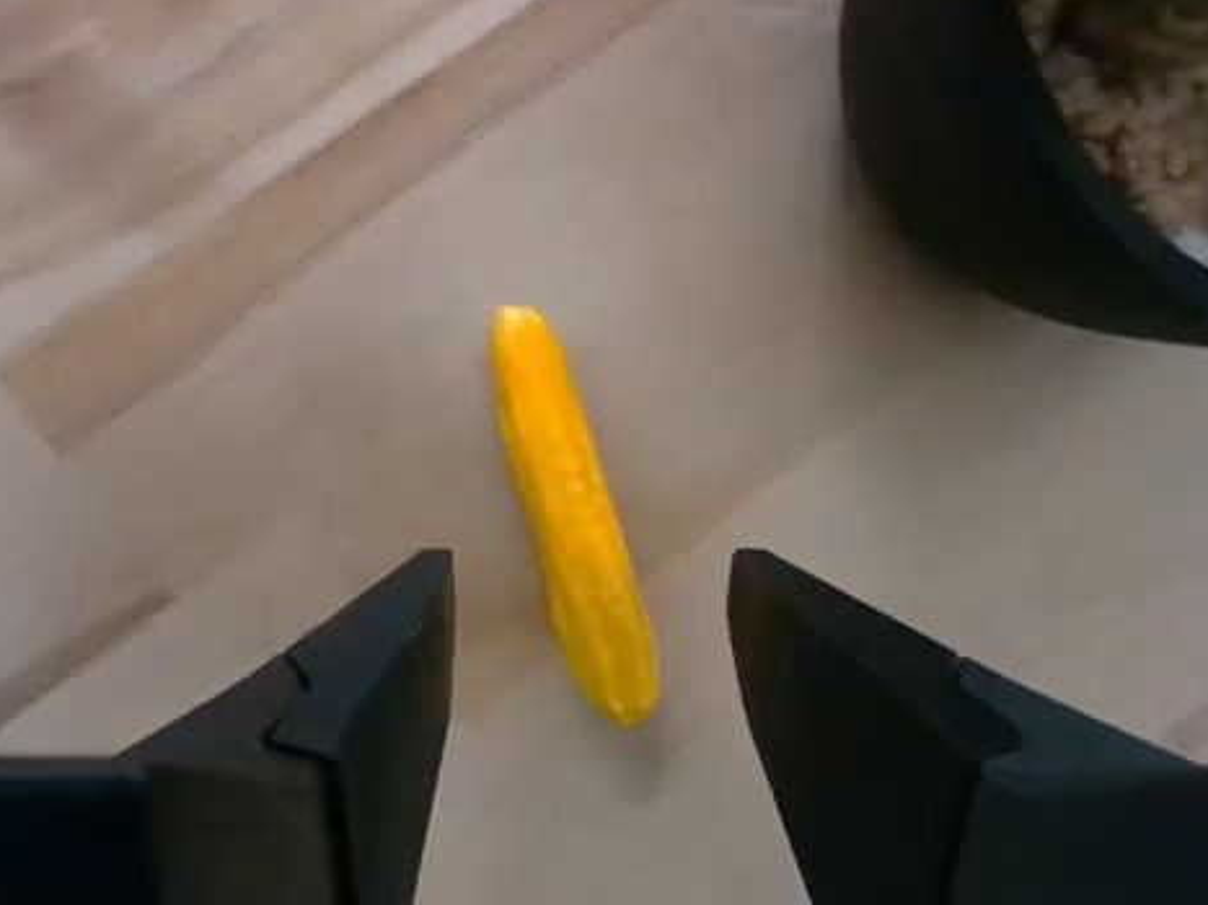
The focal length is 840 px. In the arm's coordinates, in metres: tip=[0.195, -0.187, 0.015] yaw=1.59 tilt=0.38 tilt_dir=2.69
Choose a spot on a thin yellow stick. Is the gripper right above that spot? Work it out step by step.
Thin yellow stick: pixel (572, 513)
Spot straight below the gripper: (576, 570)
Gap right in the picture ~ -0.001 m
Gap up in the picture ~ 0.008 m
Picture right, in the arm's axes = (cos(yaw), sin(yaw)) = (cos(1.59), sin(1.59)) = (-0.019, 1.000)
Picture up, in the arm's axes = (-sin(yaw), cos(yaw)) = (-1.000, -0.019)
Move = gap right * picture right + gap up * picture up = -0.001 * (-0.019, 1.000) + 0.008 * (-1.000, -0.019) = (-0.008, -0.001) m
Target = tip + move = (0.195, -0.187) + (-0.008, -0.001) = (0.187, -0.188) m
Length of the move = sqrt((-0.008)**2 + (-0.001)**2) = 0.008 m
Lined up (within 0.02 m)? 0.008 < 0.02, so yes
